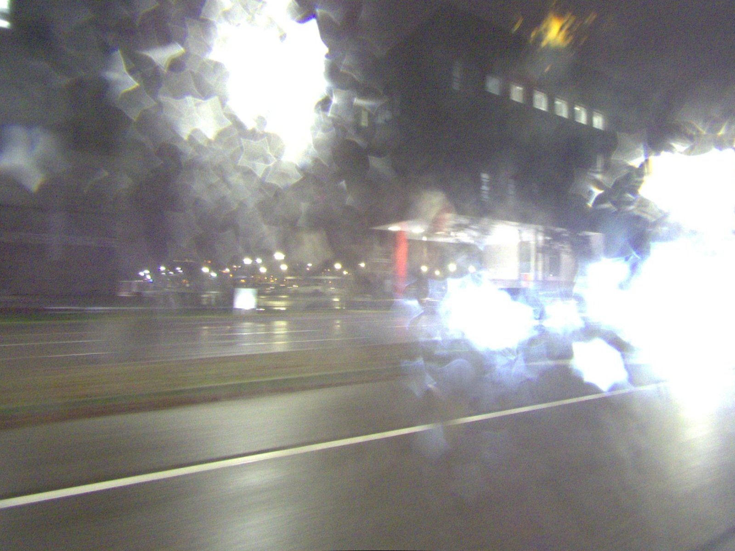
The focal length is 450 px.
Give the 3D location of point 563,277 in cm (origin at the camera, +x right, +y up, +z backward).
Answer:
(2259, -19, -5142)

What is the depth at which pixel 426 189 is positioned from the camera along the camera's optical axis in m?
38.2

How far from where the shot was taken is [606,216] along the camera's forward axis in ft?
157

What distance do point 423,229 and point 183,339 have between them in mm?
21244

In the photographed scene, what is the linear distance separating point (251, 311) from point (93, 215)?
89.5 feet

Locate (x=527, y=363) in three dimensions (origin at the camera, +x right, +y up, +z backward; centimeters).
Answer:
(293, -155, -816)

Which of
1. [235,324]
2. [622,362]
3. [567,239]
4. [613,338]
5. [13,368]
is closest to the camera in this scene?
[13,368]

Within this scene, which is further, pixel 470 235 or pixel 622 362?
pixel 470 235

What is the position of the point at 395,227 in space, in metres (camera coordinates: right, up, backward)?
(3.00, 4.92, -48.23)

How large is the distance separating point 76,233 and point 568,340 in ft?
136

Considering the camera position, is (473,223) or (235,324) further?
(473,223)

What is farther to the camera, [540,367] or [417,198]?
[417,198]

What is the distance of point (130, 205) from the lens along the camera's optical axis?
1929cm

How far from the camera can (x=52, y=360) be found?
786 cm

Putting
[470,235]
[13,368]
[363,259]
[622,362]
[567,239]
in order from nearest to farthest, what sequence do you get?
[13,368] < [622,362] < [470,235] < [567,239] < [363,259]

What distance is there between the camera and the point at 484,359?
789cm

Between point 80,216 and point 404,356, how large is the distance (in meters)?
40.9

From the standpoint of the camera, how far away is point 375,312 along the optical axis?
2330cm

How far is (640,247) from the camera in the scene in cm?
3916

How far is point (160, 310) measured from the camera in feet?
69.9

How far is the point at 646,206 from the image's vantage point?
38408 mm

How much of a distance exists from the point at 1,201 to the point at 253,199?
2698cm

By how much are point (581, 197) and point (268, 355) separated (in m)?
32.8
